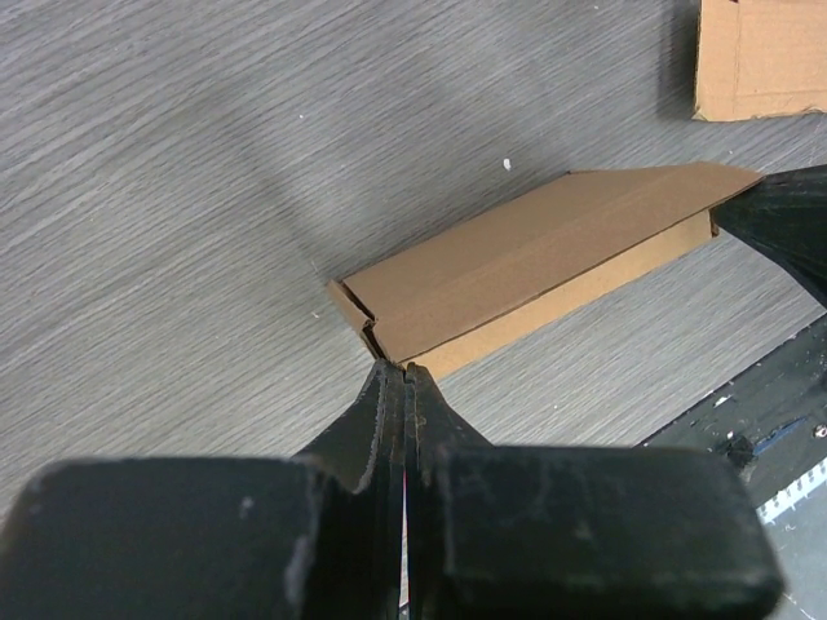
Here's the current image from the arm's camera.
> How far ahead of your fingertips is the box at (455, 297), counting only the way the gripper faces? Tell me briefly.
Approximately 2.2 cm.
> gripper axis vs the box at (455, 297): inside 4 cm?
yes
